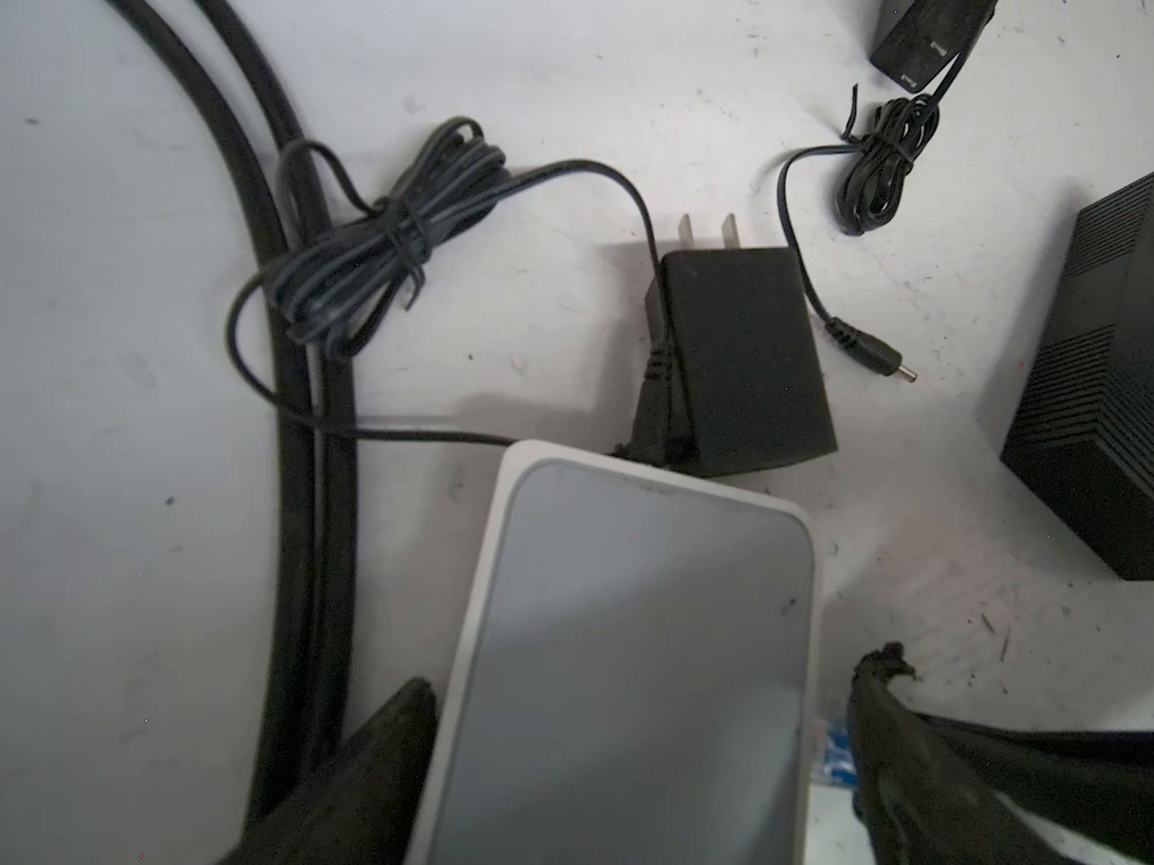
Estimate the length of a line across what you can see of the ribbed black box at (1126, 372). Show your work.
Actual size ≈ 14.9 cm
Edge pixels: (1111, 567), (1142, 178)
Size in the image = √((1142 - 1111)² + (567 - 178)²) = 390 px
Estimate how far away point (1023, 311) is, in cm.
19.2
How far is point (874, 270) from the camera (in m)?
0.169
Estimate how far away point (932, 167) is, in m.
0.193
